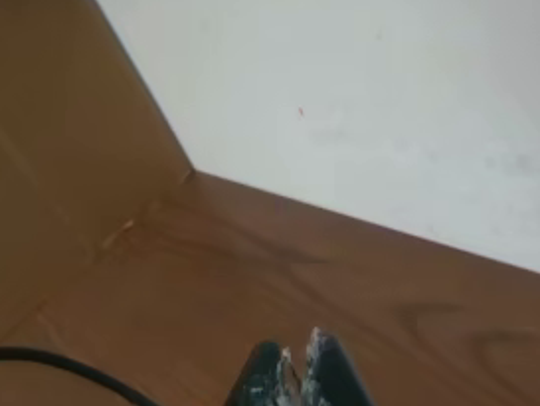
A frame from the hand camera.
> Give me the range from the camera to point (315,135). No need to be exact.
77 cm
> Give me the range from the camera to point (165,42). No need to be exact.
87 cm
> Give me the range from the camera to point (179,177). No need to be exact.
108 cm
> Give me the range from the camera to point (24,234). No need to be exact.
94 cm
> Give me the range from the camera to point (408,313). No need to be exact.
69 cm
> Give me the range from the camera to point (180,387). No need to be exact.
74 cm
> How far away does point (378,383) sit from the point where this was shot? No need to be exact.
64 cm
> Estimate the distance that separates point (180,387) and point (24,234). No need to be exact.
36 cm
